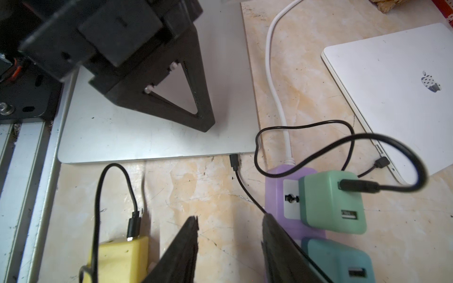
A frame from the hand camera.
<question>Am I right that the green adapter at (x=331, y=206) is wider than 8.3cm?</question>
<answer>no</answer>
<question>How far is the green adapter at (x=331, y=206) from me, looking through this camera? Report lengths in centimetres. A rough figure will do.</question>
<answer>about 11cm</answer>
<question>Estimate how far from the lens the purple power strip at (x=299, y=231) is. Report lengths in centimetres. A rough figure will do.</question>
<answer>about 15cm</answer>
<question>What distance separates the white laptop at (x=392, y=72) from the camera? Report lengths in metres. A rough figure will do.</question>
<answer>about 0.26m</answer>
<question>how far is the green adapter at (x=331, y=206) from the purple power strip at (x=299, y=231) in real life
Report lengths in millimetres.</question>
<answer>about 48mm</answer>
